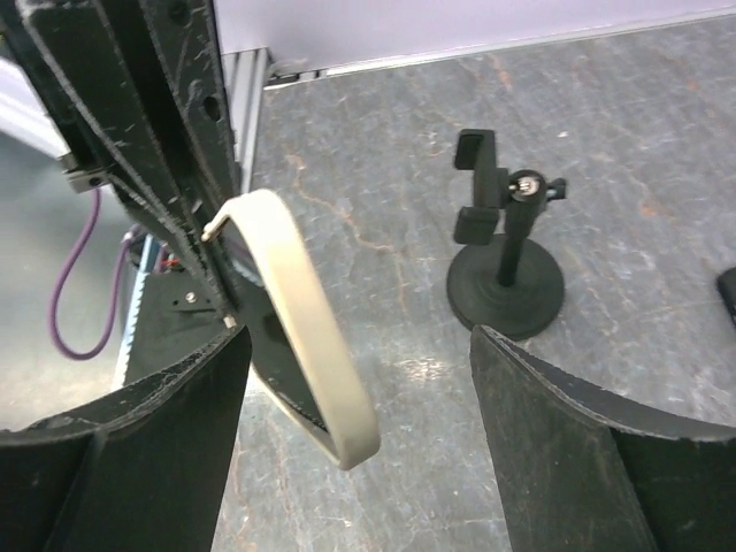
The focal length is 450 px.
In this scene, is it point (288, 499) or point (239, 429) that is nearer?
point (288, 499)

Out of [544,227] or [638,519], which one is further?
[544,227]

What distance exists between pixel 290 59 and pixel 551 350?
21.82 inches

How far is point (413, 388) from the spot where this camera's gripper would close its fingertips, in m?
0.291

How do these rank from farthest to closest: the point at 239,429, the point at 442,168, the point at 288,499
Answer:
the point at 442,168, the point at 239,429, the point at 288,499

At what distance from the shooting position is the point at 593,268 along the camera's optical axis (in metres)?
0.442

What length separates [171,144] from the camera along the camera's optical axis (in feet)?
0.561

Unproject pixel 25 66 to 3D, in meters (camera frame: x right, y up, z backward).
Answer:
(-0.115, 0.071, -0.151)

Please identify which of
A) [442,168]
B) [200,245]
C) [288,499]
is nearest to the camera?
[200,245]

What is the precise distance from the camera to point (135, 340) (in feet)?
1.606

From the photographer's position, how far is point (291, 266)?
0.101 metres

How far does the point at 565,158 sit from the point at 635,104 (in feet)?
0.366

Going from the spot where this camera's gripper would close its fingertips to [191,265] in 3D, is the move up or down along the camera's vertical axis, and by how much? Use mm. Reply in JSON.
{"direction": "up", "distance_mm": 26}

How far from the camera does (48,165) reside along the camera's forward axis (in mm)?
637

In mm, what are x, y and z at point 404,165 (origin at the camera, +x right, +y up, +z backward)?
(45, 132, -533)

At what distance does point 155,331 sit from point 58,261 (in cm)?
19.0

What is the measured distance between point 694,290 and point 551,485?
1.404ft

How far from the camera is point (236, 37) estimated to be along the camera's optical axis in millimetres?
649

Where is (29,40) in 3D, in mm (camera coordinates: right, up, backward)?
(-108, 76, -143)

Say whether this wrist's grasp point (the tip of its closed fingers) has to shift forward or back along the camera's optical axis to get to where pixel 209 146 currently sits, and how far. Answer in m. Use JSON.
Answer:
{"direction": "forward", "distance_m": 0.025}

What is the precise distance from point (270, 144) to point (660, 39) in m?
0.501

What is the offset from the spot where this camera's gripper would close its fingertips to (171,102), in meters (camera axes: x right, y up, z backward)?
(-0.070, 0.085, -0.016)

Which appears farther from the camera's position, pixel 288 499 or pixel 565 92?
pixel 565 92

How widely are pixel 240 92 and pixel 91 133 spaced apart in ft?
1.643

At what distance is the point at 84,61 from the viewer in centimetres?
14.2

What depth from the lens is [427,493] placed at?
0.384 m

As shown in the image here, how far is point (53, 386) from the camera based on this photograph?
1.594 ft
